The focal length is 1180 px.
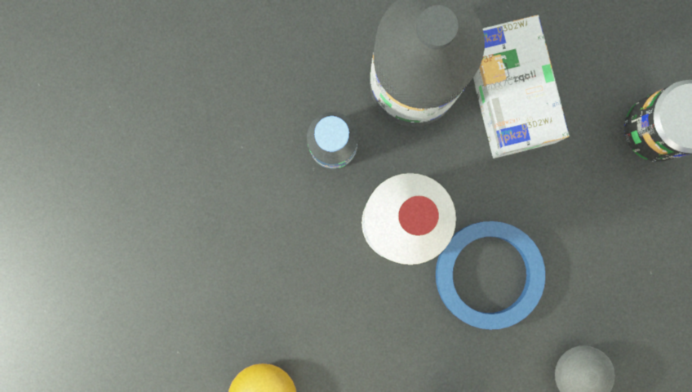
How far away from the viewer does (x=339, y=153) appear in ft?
3.493

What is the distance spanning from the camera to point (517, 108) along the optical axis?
43.25 inches

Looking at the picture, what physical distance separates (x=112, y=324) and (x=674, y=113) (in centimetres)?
57.5

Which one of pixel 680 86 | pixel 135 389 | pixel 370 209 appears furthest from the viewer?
pixel 135 389

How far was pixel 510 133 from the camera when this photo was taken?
3.601ft

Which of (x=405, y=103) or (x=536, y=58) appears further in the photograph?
(x=536, y=58)

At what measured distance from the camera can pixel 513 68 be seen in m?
1.100

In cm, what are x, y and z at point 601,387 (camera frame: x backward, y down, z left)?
(-111.3, 18.1, -24.2)

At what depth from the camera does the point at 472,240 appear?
1.148 m

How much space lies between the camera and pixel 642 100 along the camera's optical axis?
1137 millimetres

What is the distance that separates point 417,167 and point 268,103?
0.162 meters

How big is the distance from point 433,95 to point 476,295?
29.7cm

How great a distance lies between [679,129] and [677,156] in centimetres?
5.1

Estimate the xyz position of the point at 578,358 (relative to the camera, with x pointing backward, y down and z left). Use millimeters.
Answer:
(-1119, 155, -221)

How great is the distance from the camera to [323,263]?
117.1cm

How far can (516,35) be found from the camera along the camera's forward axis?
1.101 m

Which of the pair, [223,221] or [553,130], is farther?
[223,221]
